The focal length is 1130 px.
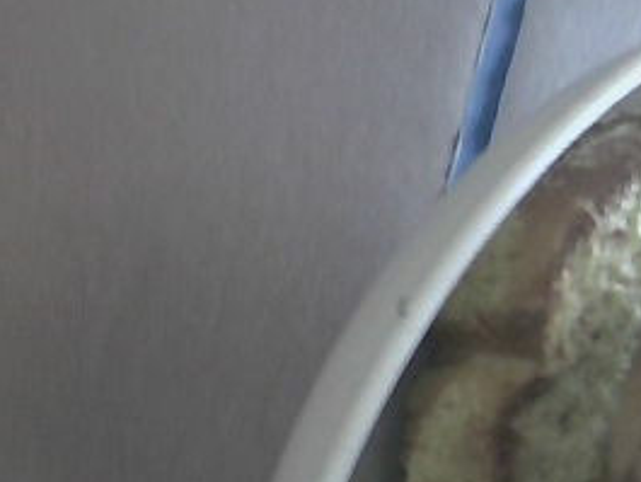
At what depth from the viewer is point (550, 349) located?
0.17m

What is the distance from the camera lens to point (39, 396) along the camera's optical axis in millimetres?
208

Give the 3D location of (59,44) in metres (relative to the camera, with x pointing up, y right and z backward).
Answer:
(0.036, -0.047, -0.200)

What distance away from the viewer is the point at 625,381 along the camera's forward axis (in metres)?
0.17

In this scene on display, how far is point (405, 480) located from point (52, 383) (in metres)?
0.07

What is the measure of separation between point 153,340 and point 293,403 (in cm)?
3.7

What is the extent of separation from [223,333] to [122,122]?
0.05 m

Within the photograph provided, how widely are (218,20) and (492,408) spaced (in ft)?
0.31

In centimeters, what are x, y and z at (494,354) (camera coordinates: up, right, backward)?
(-1.6, 2.4, -16.9)

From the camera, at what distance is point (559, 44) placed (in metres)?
0.27

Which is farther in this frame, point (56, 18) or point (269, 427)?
point (269, 427)

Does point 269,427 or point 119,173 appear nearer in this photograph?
point 119,173

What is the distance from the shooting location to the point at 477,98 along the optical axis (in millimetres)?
258

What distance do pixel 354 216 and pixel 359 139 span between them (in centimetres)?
1.7

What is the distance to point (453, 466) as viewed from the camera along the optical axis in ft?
0.56

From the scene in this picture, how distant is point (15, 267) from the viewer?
202mm

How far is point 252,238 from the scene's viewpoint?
230mm

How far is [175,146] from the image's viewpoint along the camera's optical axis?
21.7 centimetres

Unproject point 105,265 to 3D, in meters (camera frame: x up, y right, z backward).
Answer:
(-0.005, -0.041, -0.212)
